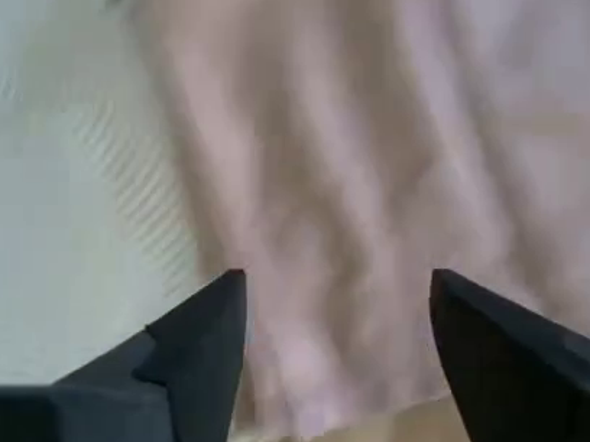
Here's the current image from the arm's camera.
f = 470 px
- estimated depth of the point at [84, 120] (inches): 8
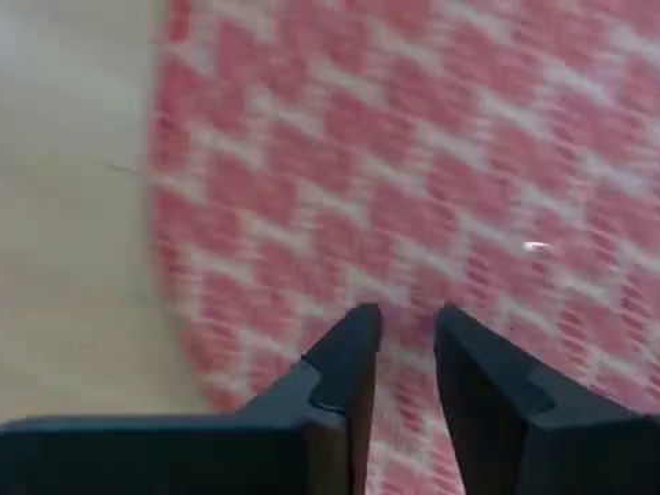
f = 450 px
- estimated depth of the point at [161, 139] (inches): 5
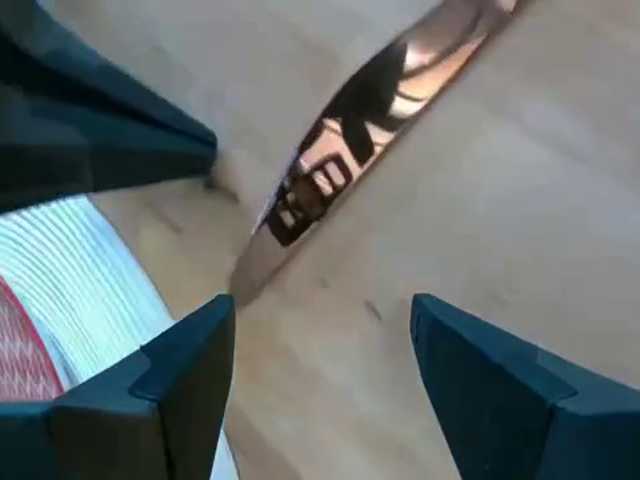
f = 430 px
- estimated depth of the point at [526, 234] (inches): 4
